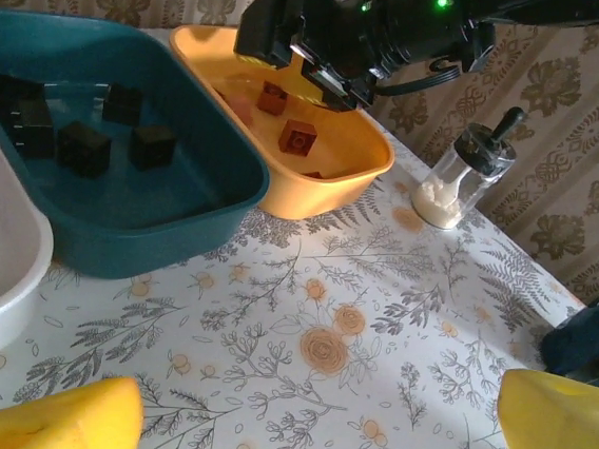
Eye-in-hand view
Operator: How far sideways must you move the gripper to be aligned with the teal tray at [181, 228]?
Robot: left by 8 cm
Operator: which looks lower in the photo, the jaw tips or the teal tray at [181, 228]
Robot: the jaw tips
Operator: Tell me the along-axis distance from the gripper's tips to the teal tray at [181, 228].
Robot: approximately 16 cm
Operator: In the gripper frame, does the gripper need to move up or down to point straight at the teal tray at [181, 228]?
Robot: down
